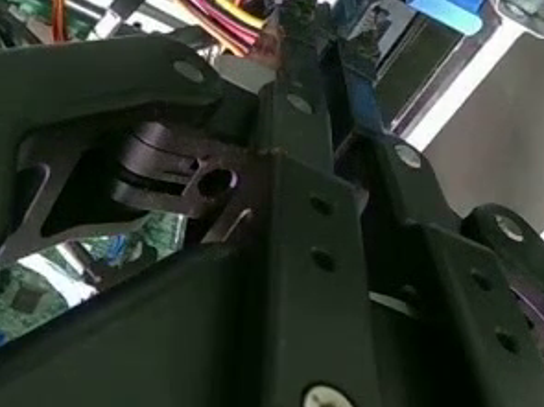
Query: Find the depth of the spot at [272, 249].
Result: 8.3 cm
Query: Estimate the camera's range to the spot at [141, 393].
Result: 6.9 cm
Query: How far is it from the spot at [294, 363] over to the spot at [474, 380]?
Result: 2.3 cm
Query: Estimate the distance between the camera and the spot at [294, 363].
Result: 6.9 cm
Query: Tell me the distance from the viewpoint to the spot at [528, 104].
Result: 25.0 cm
Query: I'd like the distance from the camera to the spot at [439, 321].
Result: 9.2 cm
